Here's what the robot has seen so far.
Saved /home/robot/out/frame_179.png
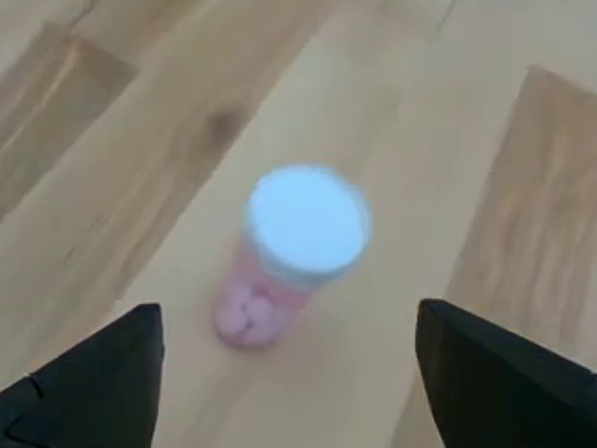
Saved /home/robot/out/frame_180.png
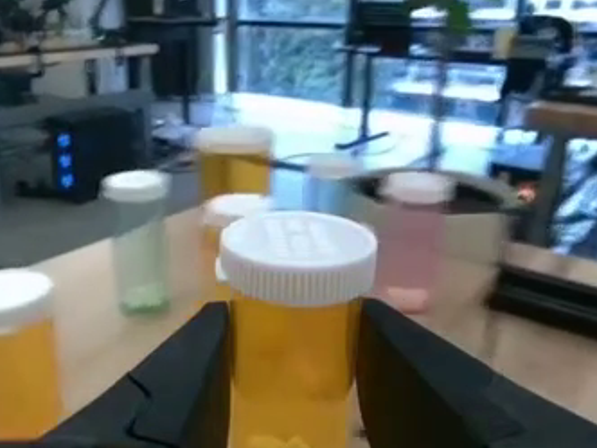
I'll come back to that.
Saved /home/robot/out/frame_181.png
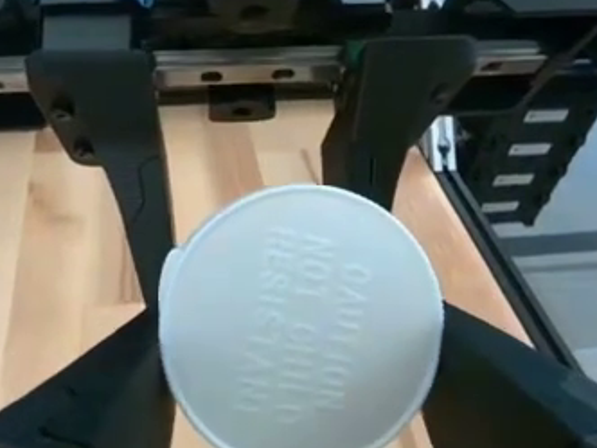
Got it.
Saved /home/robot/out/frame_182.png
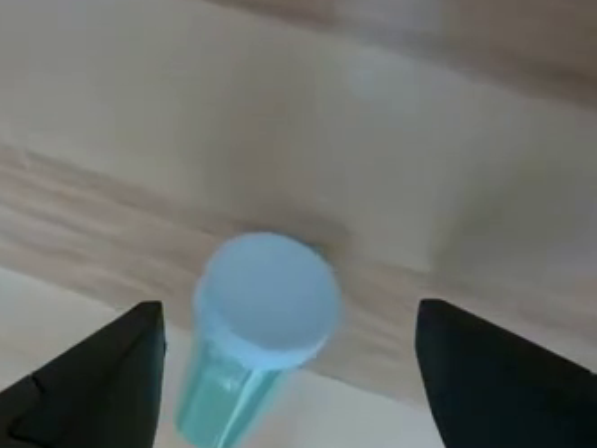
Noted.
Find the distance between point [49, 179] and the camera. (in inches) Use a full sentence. Along the camera's viewing axis, point [49, 179] is 4.7 inches out.
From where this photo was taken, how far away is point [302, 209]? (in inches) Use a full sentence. The estimated depth of point [302, 209] from the camera is 4.3 inches.
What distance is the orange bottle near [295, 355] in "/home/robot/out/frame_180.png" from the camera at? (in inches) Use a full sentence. The depth of the orange bottle near [295, 355] in "/home/robot/out/frame_180.png" is 4.0 inches.
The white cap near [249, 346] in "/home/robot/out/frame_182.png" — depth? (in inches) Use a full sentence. The depth of the white cap near [249, 346] in "/home/robot/out/frame_182.png" is 3.9 inches.
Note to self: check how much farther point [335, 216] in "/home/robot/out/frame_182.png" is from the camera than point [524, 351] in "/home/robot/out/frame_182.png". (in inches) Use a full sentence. The camera's distance to point [335, 216] in "/home/robot/out/frame_182.png" is greater than its distance to point [524, 351] in "/home/robot/out/frame_182.png" by 0.9 inches.
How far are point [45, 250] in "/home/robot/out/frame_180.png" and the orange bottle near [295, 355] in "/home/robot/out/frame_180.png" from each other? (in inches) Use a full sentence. A straight line from point [45, 250] in "/home/robot/out/frame_180.png" to the orange bottle near [295, 355] in "/home/robot/out/frame_180.png" would be 115.4 inches long.
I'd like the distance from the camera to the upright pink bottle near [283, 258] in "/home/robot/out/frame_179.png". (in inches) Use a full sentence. The depth of the upright pink bottle near [283, 258] in "/home/robot/out/frame_179.png" is 4.7 inches.
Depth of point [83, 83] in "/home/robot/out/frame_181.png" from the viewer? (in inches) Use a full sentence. By my estimate, point [83, 83] in "/home/robot/out/frame_181.png" is 5.2 inches from the camera.
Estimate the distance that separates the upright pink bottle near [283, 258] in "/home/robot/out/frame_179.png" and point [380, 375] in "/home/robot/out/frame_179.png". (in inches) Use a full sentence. Between the upright pink bottle near [283, 258] in "/home/robot/out/frame_179.png" and point [380, 375] in "/home/robot/out/frame_179.png", the distance is 3.0 inches.
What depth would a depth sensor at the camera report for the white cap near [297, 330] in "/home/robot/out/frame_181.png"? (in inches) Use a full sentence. The distance between the lens and the white cap near [297, 330] in "/home/robot/out/frame_181.png" is 3.6 inches.
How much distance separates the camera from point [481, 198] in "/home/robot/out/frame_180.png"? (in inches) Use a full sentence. The estimated depth of point [481, 198] in "/home/robot/out/frame_180.png" from the camera is 20.3 inches.
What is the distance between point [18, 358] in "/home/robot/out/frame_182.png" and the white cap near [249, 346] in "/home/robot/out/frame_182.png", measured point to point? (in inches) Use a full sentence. The actual distance between point [18, 358] in "/home/robot/out/frame_182.png" and the white cap near [249, 346] in "/home/robot/out/frame_182.png" is close to 4.7 inches.
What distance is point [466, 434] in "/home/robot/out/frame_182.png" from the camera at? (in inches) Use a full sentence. The range from the camera to point [466, 434] in "/home/robot/out/frame_182.png" is 3.6 inches.
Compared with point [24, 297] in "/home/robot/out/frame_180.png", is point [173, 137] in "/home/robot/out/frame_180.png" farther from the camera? Yes.
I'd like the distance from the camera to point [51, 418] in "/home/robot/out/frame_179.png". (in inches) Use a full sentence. The picture puts point [51, 418] in "/home/robot/out/frame_179.png" at a depth of 2.4 inches.
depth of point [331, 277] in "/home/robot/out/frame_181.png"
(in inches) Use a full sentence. The scene depth at point [331, 277] in "/home/robot/out/frame_181.png" is 3.6 inches.
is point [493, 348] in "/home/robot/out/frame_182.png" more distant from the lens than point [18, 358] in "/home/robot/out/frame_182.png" No.
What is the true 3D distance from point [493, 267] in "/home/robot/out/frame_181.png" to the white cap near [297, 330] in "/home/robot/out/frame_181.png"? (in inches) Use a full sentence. A straight line from point [493, 267] in "/home/robot/out/frame_181.png" to the white cap near [297, 330] in "/home/robot/out/frame_181.png" would be 14.1 inches long.
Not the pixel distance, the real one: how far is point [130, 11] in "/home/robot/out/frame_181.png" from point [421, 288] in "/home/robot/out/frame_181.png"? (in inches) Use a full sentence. A straight line from point [130, 11] in "/home/robot/out/frame_181.png" to point [421, 288] in "/home/robot/out/frame_181.png" would be 4.1 inches long.
